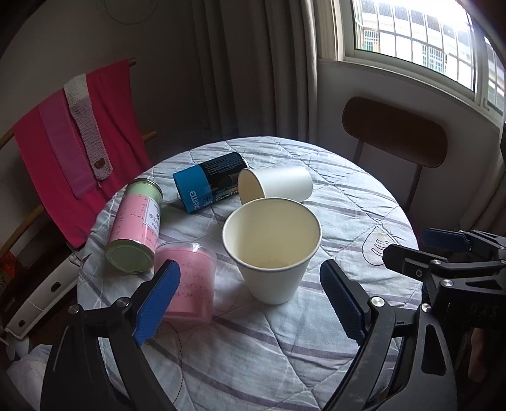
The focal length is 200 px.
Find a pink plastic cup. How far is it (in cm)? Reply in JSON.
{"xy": [192, 300], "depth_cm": 14.4}
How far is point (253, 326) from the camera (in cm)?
16.3
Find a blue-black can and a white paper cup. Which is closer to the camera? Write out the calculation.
Blue-black can: pixel (209, 181), depth ≈ 27.0 cm
White paper cup: pixel (292, 181), depth ≈ 24.5 cm
Comparison: 24.5 < 27.0
Closer to the camera: white paper cup
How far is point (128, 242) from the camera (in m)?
0.185
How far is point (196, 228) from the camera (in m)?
0.268
